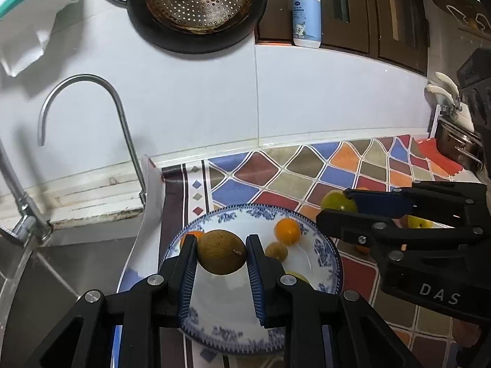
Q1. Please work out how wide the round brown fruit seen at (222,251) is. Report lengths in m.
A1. About 0.025m.

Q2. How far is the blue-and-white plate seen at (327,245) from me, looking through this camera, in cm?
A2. About 24.1cm.

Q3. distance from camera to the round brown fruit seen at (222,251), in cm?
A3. About 10.2cm.

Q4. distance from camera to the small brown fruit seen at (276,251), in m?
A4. About 0.235m.

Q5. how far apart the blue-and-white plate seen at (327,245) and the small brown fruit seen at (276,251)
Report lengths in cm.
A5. About 7.2cm.

